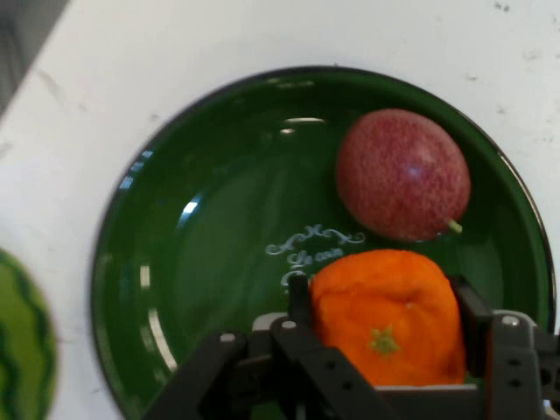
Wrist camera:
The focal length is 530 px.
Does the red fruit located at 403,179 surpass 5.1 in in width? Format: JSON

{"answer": false}

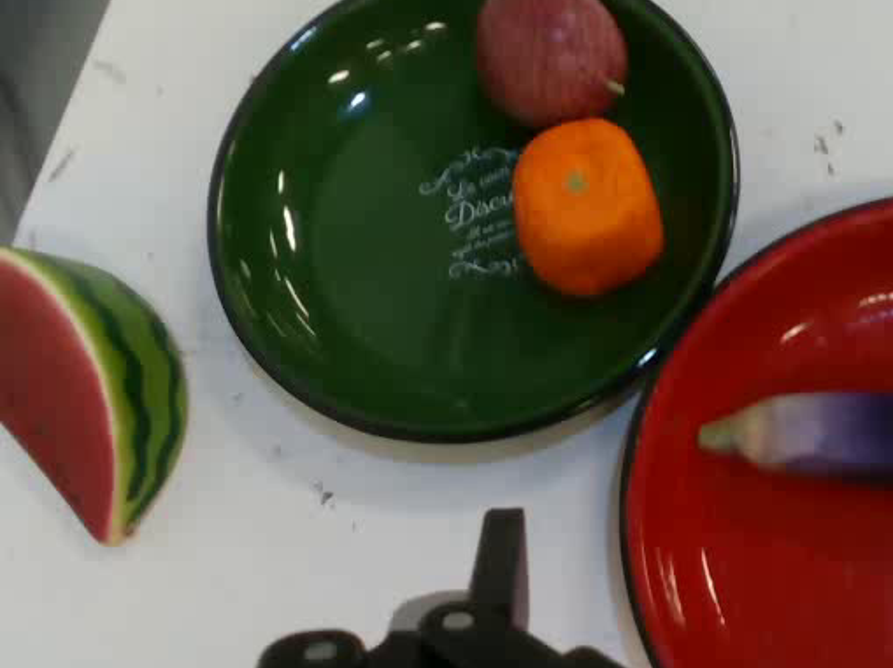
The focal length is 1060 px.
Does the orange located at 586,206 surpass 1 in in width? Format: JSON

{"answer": true}

